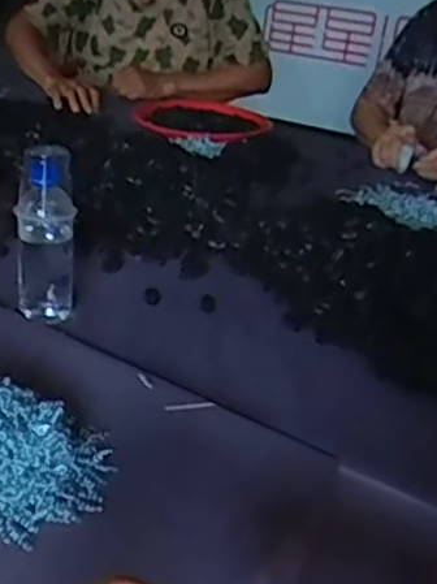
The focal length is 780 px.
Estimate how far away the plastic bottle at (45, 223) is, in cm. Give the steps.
Opposite edges: (46, 144), (46, 322)
Actual size ≈ 18.8 cm
Size in pixels = 322 - 144 = 178 px
Distance from the camera = focal length * actual size / size in pixels = 780 * 18.8 / 178 = 82.4 cm
